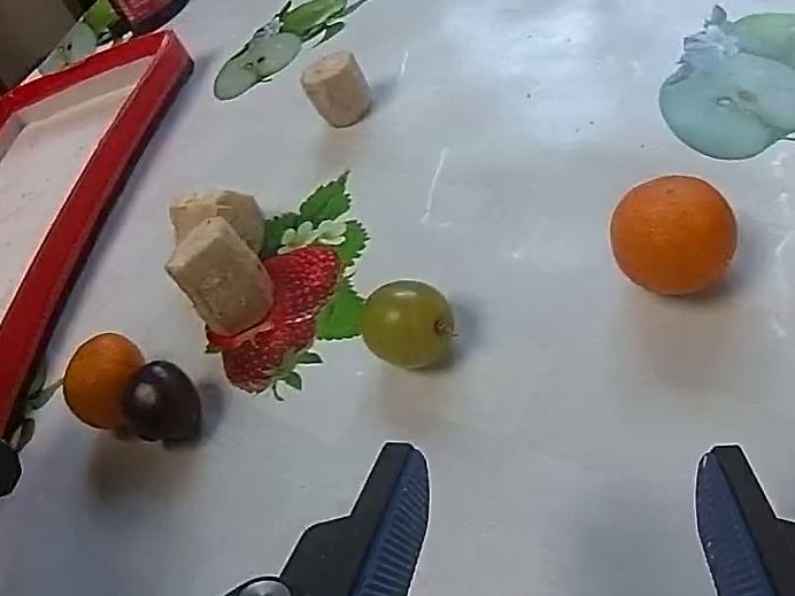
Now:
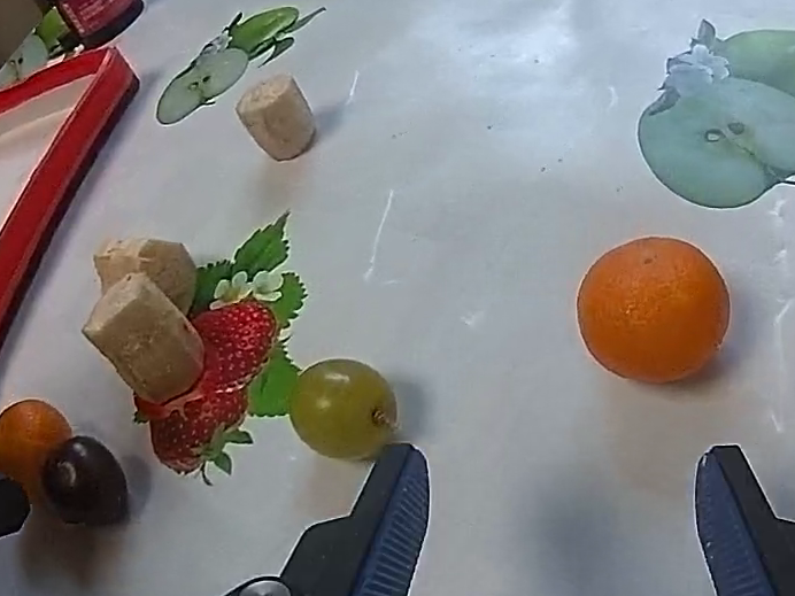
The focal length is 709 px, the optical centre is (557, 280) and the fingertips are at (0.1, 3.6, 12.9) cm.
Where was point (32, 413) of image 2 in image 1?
[111, 344]
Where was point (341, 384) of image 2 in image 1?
[409, 299]
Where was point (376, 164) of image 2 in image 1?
[427, 129]
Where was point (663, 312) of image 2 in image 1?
[682, 232]
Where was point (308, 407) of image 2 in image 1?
[379, 320]
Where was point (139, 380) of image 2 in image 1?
[215, 313]
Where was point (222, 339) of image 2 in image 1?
[290, 278]
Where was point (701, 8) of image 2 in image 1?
out of view
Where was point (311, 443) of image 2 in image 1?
[380, 353]
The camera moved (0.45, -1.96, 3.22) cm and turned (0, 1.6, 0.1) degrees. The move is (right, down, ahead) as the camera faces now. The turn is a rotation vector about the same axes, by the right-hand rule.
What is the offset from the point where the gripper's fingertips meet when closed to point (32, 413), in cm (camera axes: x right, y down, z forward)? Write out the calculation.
Match in image 1: (111, 344)
Lens distortion: too large to triangulate
Depth by eye ~ 17.7 cm
Right of the camera ~ -16.7 cm
Down from the camera ~ 4.3 cm
Offset = (right, down, depth) - fingertips = (-16.7, 4.3, 17.7) - (0.1, 3.6, 12.9) = (-16.8, 0.7, 4.8) cm
Would closing now pinch that exact spot? no
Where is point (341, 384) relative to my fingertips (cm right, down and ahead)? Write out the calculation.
Match in image 1: (409, 299)
Lens distortion: small
Corrected for the turn = (409, 299) rotated by (0, -1.6, -0.1) degrees = (388, 299)
Shift in y = 299 - 384 = -85 px
Pixels from centre = 299 - 280 = 19 px
Depth = (focal length * move down - pixels from centre * move ahead) / shift = (709 * (-1.96) - 19 * 3.22) / (-85) = (-1389.64 - 61.18) / (-85) = -1450.82 / (-85) = 17.1 cm
Right of the camera ~ -5.4 cm
Down from the camera ~ 2.6 cm
Offset = (right, down, depth) - fingertips = (-5.4, 2.6, 17.1) - (0.1, 3.6, 12.9) = (-5.5, -1.0, 4.2) cm
Would closing now pinch that exact spot? no
